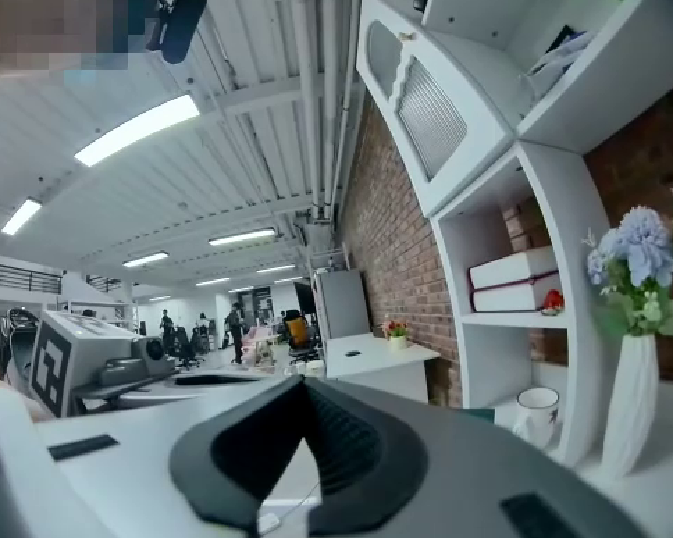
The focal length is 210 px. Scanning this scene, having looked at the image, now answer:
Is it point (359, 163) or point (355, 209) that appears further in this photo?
point (355, 209)

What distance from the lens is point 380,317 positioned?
2217 millimetres

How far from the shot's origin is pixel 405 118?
19.17 inches

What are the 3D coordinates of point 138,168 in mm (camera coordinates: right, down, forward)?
(-2163, -1172, 1607)

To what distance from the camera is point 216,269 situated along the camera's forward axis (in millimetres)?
3841

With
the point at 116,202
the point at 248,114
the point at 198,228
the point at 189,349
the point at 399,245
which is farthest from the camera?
the point at 189,349

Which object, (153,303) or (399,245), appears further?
(153,303)

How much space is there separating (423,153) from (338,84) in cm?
129.1

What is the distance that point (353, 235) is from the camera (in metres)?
2.847

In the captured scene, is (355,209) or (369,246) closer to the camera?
(369,246)

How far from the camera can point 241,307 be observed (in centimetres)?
374.0

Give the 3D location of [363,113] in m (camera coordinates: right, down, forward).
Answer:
(0.251, -1.252, 1.496)

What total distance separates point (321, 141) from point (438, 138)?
169.8cm

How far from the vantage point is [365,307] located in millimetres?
2502

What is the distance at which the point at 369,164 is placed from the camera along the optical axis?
1691 mm

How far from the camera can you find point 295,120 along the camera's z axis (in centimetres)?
183.1

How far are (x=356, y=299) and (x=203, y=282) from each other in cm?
313.8

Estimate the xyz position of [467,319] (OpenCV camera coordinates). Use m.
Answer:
(0.293, 0.107, 0.429)

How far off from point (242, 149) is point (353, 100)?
1284 millimetres

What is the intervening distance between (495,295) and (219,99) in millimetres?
2127

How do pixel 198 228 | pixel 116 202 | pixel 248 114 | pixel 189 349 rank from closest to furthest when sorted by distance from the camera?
1. pixel 248 114
2. pixel 116 202
3. pixel 198 228
4. pixel 189 349

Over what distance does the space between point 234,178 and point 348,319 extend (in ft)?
7.516

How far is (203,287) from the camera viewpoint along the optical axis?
3740 mm
